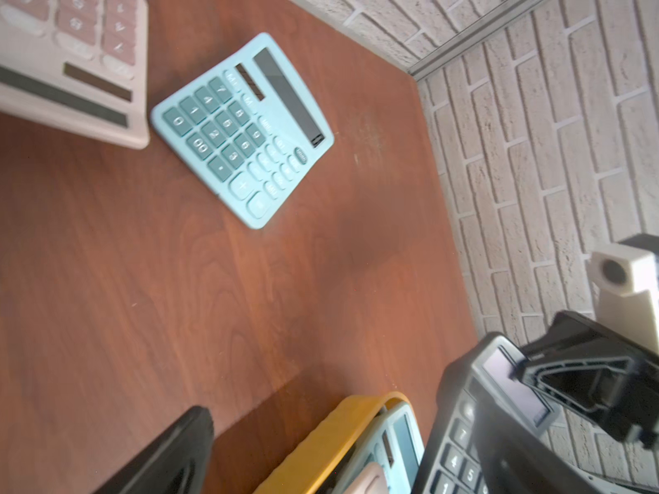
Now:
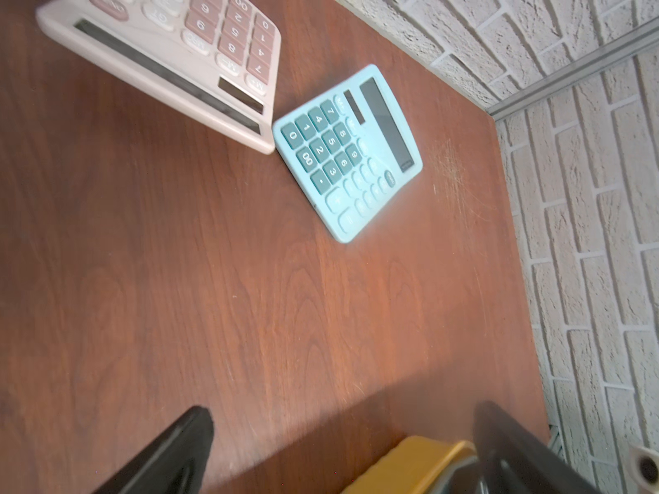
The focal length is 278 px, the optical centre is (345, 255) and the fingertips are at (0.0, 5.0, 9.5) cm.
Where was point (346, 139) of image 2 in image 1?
[245, 118]
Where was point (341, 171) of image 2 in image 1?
[244, 154]
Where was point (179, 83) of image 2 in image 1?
[1, 76]
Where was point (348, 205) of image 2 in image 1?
[256, 189]
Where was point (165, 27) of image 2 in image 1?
out of view
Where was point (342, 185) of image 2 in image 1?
[246, 168]
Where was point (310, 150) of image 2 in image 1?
[202, 135]
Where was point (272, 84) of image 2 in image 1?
[141, 64]
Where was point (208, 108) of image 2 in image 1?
[47, 104]
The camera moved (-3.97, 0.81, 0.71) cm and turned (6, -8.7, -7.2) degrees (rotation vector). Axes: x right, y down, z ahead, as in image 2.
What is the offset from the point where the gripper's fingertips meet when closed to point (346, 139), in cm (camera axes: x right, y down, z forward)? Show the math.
Same point in image 1: (245, 118)
Lens distortion: small
Without the rotation = (245, 118) rotated by (-6, 8.7, 7.2) degrees = (308, 149)
Shift in x = 308 - 346 = -38 px
Pixels from centre = 308 - 345 = -37 px
Depth = (focal length × move right - pixels from centre × move ahead) / shift = (278 × (-3.97) - (-37) × 0.71) / (-38) = (-1103.66 - (-26.27)) / (-38) = -1077.39 / (-38) = 28.4 cm
Right of the camera ≈ 0.2 cm
Down from the camera ≈ -11.1 cm
From the fingertips = (right, down, depth) - fingertips = (0.2, -11.1, 28.4) - (0.0, 5.0, 9.5) = (0.2, -16.1, 18.9) cm
Is that point where the fingertips would close? no
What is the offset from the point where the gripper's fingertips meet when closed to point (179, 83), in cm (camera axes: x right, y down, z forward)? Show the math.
Same point in image 1: (1, 76)
Lens distortion: small
Without the rotation = (1, 76) rotated by (-6, 8.7, 7.2) degrees = (124, 105)
Shift in x = 124 - 179 = -55 px
Pixels from centre = 124 - 345 = -221 px
Depth = (focal length × move right - pixels from centre × move ahead) / shift = (278 × (-3.97) - (-221) × 0.71) / (-55) = (-1103.66 - (-156.91)) / (-55) = -946.75 / (-55) = 17.2 cm
Right of the camera ≈ -10.3 cm
Down from the camera ≈ -10.1 cm
From the fingertips = (right, down, depth) - fingertips = (-10.3, -10.1, 17.2) - (0.0, 5.0, 9.5) = (-10.3, -15.1, 7.7) cm
Is that point where the fingertips would close? no
